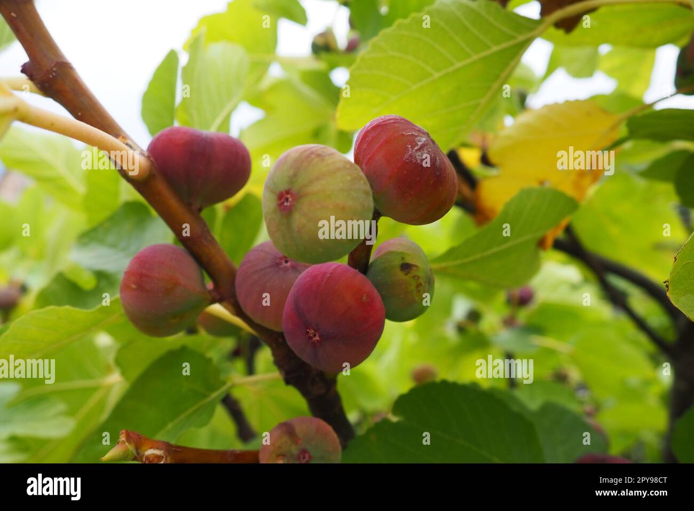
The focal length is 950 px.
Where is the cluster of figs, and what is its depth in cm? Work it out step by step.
Location: (298, 246)
Opposite edges: (124, 279), (454, 201)
Size in the image = √((454 − 124)² + (279 − 201)²) = 339 px
Actual size ≈ 13.1 cm
Distance = focal length × actual size ÷ size in the image = 950 × 13.1 ÷ 339 = 36.7 cm
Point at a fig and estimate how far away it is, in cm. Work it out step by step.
Location: (316, 203)
Opposite edges: (304, 145), (328, 261)
Size in the image = √((328 − 304)² + (261 − 145)²) = 118 px
Actual size ≈ 4.3 cm
Distance = focal length × actual size ÷ size in the image = 950 × 4.3 ÷ 118 = 34.6 cm
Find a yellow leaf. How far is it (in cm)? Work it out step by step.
Location: (543, 154)
Opposite edges: (475, 201), (615, 115)
Size in the image = √((615 − 475)² + (201 − 115)²) = 164 px
Actual size ≈ 10.2 cm
Distance = focal length × actual size ÷ size in the image = 950 × 10.2 ÷ 164 = 59.1 cm
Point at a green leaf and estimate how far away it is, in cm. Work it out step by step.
Location: (448, 430)
Opposite edges: (349, 443), (534, 427)
Size in the image = √((534 − 349)² + (443 − 427)²) = 186 px
Actual size ≈ 9.2 cm
Distance = focal length × actual size ÷ size in the image = 950 × 9.2 ÷ 186 = 47.0 cm
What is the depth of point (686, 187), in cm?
54.4
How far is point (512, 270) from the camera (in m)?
0.496
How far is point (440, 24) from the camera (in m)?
0.496
